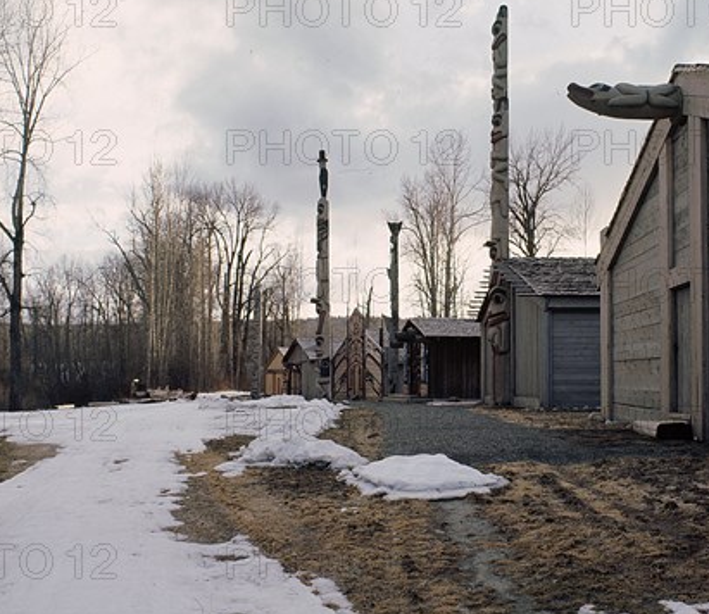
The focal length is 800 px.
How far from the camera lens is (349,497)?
6992 millimetres

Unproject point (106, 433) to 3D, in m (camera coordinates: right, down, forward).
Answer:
(-3.72, 1.90, 12.29)

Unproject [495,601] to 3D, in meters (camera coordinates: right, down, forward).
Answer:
(0.73, 1.51, 4.10)

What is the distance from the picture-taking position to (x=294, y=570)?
5065 mm

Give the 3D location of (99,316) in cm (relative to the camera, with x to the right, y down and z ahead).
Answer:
(-1625, 60, 5215)

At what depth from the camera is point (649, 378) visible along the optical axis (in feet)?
36.8

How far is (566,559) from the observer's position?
4.62 metres

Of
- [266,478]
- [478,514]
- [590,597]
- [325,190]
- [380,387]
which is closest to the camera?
[590,597]

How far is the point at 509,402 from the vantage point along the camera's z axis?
19.7m

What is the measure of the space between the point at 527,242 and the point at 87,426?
2888 centimetres

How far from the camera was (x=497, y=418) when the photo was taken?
13.8m

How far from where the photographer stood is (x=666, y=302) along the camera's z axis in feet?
33.7

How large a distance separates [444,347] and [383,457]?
23.7m

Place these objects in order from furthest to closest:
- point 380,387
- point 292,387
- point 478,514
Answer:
point 292,387 > point 380,387 > point 478,514

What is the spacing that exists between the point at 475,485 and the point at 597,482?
1068 mm

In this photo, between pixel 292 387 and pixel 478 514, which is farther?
pixel 292 387

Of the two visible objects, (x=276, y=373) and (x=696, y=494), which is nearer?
(x=696, y=494)

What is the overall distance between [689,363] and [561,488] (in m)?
3.99

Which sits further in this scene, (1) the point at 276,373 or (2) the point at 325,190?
(1) the point at 276,373

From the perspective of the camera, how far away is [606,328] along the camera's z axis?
13.3 m

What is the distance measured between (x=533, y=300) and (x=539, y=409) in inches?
112

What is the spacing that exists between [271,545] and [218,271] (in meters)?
47.0

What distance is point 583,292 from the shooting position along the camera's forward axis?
702 inches
